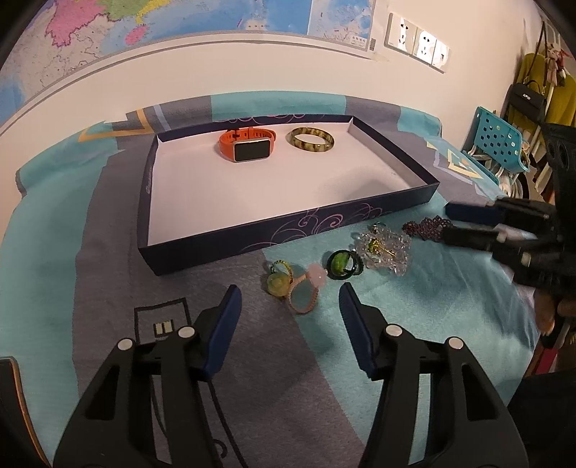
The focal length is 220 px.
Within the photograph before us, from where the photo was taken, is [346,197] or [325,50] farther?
[325,50]

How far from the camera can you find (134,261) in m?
0.139

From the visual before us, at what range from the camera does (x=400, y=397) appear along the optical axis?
43 millimetres

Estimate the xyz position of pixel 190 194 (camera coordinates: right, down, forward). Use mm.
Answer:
(-94, -36, 192)

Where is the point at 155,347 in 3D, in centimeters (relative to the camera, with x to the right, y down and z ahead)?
(-5.1, 4.3, 6.4)

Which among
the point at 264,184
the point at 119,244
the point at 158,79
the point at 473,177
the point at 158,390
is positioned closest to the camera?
the point at 158,390

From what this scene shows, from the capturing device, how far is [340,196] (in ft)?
0.711

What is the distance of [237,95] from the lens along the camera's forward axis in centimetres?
30.4

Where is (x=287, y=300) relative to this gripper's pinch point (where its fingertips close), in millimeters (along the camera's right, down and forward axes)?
(-2, 9, 8)

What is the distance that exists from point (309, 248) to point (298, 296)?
4.1cm

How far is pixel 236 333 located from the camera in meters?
0.121

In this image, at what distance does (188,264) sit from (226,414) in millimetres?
101

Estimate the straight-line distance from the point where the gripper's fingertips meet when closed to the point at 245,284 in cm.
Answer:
3.3

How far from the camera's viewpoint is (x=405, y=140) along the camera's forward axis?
1.167 feet

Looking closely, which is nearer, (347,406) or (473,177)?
(347,406)

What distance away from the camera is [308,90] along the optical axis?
350 millimetres

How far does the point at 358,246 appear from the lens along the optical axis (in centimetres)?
17.3

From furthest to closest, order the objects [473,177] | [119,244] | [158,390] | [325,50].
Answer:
1. [473,177]
2. [325,50]
3. [119,244]
4. [158,390]

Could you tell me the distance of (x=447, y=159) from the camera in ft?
1.158

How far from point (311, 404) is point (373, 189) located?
215mm

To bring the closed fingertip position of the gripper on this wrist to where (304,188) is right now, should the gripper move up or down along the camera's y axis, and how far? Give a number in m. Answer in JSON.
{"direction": "up", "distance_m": 0.078}

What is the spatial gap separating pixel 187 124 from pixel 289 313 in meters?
0.320

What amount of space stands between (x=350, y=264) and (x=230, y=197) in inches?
4.73

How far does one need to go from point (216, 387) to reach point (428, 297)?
0.548 ft

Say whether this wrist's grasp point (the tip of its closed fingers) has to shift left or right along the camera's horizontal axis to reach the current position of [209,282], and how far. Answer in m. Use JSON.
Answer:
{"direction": "left", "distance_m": 0.054}

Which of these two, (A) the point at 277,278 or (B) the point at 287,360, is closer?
(B) the point at 287,360

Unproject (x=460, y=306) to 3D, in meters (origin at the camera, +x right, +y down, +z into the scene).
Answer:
(0.150, 0.065, 0.145)
